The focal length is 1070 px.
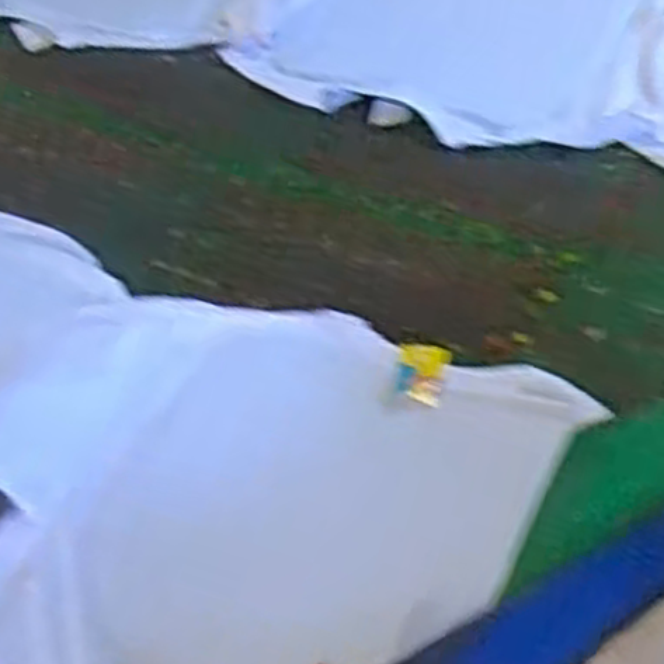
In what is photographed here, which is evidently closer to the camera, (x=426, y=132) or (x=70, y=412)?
(x=70, y=412)

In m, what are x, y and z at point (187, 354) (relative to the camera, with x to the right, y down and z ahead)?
(-0.123, 0.018, 0.947)

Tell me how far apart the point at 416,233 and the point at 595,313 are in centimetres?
21.0

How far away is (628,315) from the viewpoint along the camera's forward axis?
934 millimetres

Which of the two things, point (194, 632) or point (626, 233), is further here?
point (626, 233)

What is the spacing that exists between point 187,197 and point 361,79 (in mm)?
248

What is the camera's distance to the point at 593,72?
45.63 inches

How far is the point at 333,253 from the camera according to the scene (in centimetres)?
106.5

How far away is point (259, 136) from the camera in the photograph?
118.7 cm

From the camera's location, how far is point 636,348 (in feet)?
2.98

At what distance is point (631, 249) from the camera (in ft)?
3.24

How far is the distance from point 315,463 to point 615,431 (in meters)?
0.31

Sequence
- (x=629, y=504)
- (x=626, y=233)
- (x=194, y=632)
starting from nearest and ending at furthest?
1. (x=629, y=504)
2. (x=194, y=632)
3. (x=626, y=233)

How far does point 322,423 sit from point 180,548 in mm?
147

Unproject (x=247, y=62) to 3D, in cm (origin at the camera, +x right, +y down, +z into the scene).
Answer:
(-9.8, -31.6, 126.1)

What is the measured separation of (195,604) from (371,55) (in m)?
0.70

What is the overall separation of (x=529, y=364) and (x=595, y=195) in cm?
23.6

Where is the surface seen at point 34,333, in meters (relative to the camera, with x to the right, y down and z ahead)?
(-0.260, 0.000, 0.988)

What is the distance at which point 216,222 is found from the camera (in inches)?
44.61

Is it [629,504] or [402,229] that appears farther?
[402,229]

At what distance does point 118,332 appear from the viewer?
96.9 centimetres

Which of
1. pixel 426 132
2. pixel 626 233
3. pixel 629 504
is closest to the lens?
pixel 629 504

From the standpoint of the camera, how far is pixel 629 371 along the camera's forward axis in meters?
0.90
